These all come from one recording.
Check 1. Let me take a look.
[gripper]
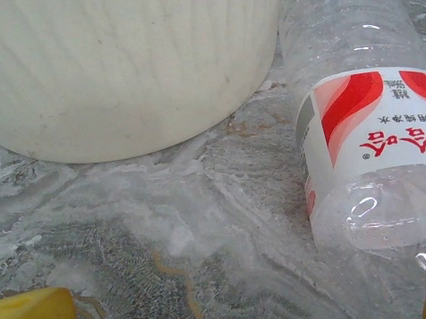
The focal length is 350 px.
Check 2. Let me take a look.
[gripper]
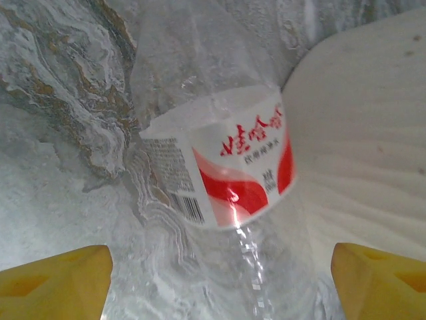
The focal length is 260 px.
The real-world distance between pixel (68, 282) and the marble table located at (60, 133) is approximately 0.079m.
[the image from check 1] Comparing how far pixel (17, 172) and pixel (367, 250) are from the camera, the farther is pixel (17, 172).
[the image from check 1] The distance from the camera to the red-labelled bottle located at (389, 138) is 0.110m.
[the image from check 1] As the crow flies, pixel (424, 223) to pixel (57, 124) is 0.161m.
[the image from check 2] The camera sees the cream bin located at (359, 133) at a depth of 0.135m.
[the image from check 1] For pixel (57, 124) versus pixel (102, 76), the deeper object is pixel (57, 124).
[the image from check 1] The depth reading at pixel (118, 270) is 0.160m.
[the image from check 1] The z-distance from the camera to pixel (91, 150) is 0.193m.
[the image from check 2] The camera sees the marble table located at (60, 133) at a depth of 0.123m.
